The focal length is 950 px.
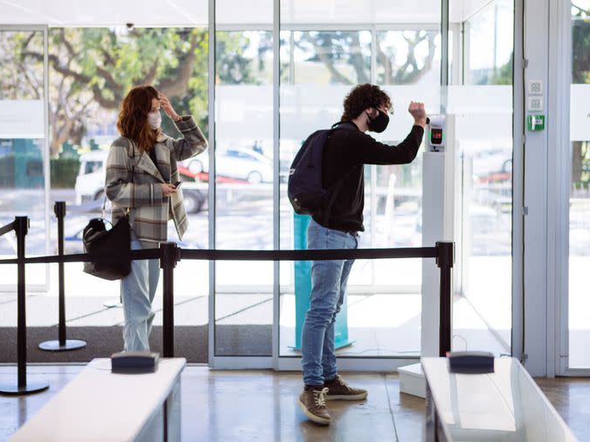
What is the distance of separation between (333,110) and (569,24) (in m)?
1.46

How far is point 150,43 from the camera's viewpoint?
20.4 metres

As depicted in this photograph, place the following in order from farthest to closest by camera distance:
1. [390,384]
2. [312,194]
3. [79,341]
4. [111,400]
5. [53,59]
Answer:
[53,59]
[79,341]
[390,384]
[312,194]
[111,400]

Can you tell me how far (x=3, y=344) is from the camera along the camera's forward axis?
21.7 ft

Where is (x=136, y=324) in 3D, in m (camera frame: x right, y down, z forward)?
(-0.82, 0.54, 4.96)

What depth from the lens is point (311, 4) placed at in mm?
5727

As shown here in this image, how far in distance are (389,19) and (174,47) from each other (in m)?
15.2

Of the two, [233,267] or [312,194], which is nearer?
[312,194]

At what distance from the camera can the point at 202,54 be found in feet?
67.8

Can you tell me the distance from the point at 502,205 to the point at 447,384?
3095 mm

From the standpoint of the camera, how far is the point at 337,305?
491cm

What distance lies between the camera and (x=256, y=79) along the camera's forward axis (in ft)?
18.9

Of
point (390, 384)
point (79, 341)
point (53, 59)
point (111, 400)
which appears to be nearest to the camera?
point (111, 400)

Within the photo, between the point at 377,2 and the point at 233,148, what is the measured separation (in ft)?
4.03

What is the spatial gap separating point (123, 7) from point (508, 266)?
475 cm

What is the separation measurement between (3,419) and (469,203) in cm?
358

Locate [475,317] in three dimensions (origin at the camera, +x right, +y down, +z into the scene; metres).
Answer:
(1.14, 0.61, 6.02)

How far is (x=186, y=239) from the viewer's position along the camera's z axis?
16.6 meters

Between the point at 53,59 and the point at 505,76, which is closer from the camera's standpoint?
the point at 505,76

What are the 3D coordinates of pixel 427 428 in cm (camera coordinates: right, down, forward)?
(45, 70, 322)

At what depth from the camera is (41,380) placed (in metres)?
5.57

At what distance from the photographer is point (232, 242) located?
19.1 feet
